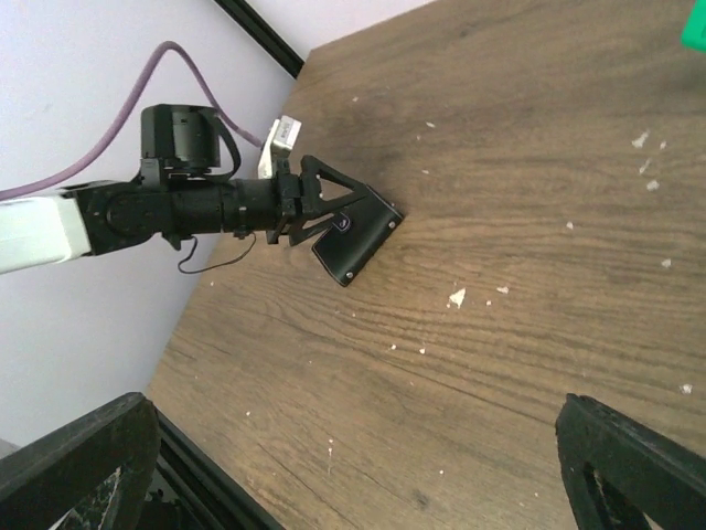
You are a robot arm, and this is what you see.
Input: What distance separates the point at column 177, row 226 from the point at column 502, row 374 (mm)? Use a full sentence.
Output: The direct distance between the point at column 177, row 226 and the point at column 502, row 374 works out to 322 millimeters.
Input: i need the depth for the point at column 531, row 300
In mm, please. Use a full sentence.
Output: The estimated depth of the point at column 531, row 300 from the camera is 347 millimeters.
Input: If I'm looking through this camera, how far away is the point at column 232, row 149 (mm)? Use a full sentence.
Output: From where the picture was taken, the point at column 232, row 149 is about 460 millimeters away.
